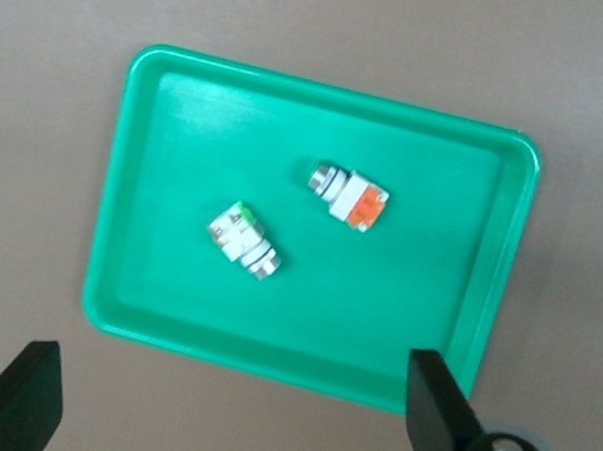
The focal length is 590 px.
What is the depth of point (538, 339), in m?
0.50
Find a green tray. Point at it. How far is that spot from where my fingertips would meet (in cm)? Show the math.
Where the fingertips would meet: at (235, 382), depth ≈ 16.4 cm
Green tray: at (214, 131), depth ≈ 50.2 cm
Forward = object depth - fingertip depth = 50.2 - 16.4 = 33.8 cm
Right of the fingertips ≈ -3.8 cm
Down from the fingertips ≈ -8.7 cm
Distance = √(forward² + right² + down²) = √(33.8² + (-3.8)² + (-8.7)²) = 35.1 cm
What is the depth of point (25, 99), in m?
0.51
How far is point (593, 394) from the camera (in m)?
0.51
